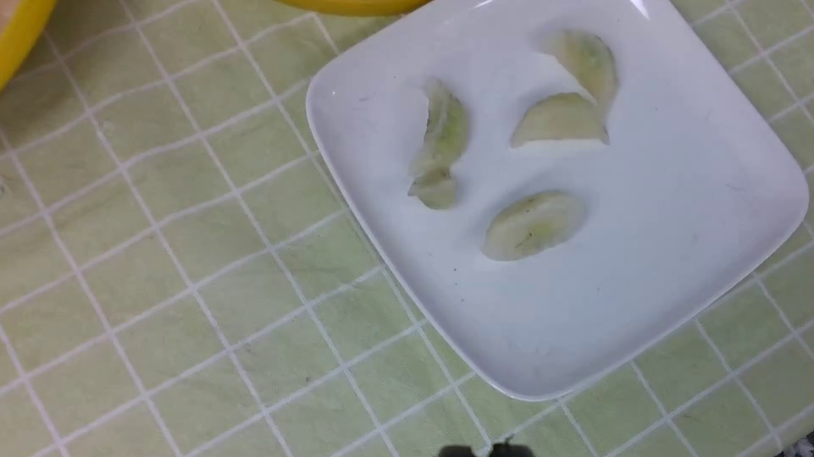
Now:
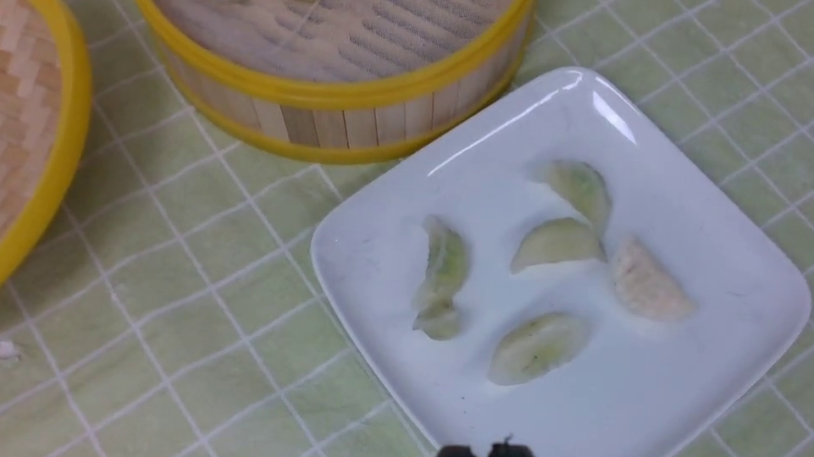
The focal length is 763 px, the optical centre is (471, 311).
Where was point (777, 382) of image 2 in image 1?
[764, 280]
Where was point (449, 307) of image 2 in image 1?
[446, 176]
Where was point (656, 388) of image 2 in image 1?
[645, 274]
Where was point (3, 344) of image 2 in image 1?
out of view
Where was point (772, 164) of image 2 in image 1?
[786, 57]
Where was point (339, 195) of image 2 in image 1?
[335, 48]
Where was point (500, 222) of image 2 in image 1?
[504, 93]
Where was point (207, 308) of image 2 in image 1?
[197, 156]
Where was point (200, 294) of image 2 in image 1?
[189, 140]
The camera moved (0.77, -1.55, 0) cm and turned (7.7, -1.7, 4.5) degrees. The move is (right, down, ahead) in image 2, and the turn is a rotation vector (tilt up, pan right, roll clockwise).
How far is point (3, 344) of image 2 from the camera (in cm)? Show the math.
In image 1: out of view, so can't triangulate
Estimated depth ≈ 43.2 cm
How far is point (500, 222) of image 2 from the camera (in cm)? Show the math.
In image 1: (504, 93)
Lens distortion: small
Corrected for the turn = (504, 93) rotated by (-7.7, 1.7, -4.5) degrees = (513, 197)
Parallax in y = 197 − 222 = -25 px
Pixels from centre = 197 − 311 = -114 px
Depth = (focal length × move down − pixels from centre × move ahead) ÷ parallax = (763 × (-1.55) − (-114) × 0) ÷ (-25) = (-1182.65 − 0) ÷ (-25) = -1182.65 ÷ (-25) = 47.3 cm
